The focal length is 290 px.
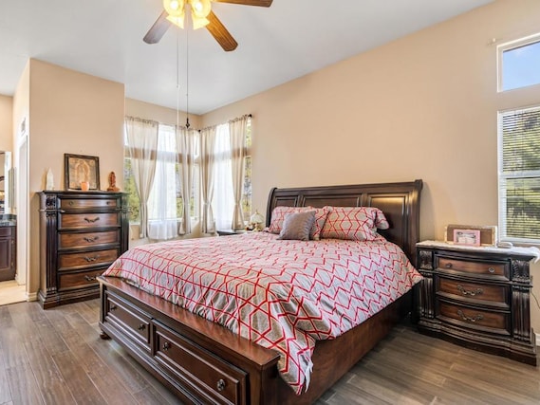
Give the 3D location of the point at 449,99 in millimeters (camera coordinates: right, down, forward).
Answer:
(1815, -1050, 3036)

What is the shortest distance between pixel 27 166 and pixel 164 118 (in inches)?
95.9

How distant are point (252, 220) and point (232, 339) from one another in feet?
10.3

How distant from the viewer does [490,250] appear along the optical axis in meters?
2.42

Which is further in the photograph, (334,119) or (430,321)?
(334,119)

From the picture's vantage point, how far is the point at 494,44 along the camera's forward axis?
2.80m

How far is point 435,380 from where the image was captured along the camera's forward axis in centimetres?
204

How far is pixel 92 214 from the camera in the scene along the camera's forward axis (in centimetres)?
374

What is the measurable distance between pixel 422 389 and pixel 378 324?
50 centimetres

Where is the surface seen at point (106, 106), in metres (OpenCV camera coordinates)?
(-2.41, -1.41, 4.23)

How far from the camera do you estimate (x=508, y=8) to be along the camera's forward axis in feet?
8.98

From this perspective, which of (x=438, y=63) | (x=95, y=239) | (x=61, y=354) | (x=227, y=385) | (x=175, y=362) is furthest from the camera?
(x=95, y=239)

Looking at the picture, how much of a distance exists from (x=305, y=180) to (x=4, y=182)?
4.88 m

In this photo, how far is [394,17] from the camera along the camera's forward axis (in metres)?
3.00

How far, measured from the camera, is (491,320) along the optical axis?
2438mm

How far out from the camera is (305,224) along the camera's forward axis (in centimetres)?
314

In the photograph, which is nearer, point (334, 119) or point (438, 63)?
point (438, 63)

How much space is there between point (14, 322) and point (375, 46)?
5.01m

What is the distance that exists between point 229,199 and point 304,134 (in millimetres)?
1919

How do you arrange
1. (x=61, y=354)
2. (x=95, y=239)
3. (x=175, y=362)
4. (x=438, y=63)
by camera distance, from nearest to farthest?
(x=175, y=362) → (x=61, y=354) → (x=438, y=63) → (x=95, y=239)

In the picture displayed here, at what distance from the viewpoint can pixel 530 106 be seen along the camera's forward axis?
265 cm

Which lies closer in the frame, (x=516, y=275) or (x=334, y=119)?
(x=516, y=275)

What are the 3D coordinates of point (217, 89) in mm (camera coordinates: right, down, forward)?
(-854, -1837, 4734)
